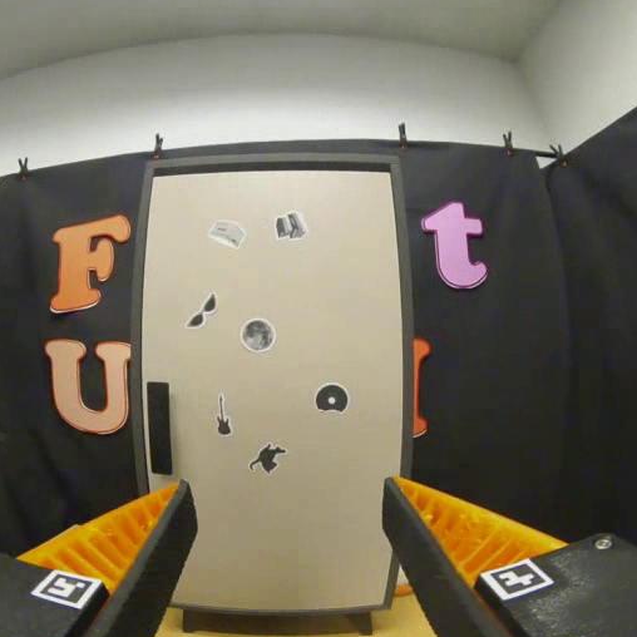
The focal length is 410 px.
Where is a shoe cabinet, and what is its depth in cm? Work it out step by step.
Location: (273, 386)
Edges: (142, 384), (411, 384)
Apparent span = 411 − 142 = 269 px
Physical span ≈ 34.5 cm
Distance from the camera = focal length × physical span ÷ apparent span = 410 × 34.5 ÷ 269 = 52.6 cm
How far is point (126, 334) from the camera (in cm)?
104.3
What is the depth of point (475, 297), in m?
1.09
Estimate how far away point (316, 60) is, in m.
1.67
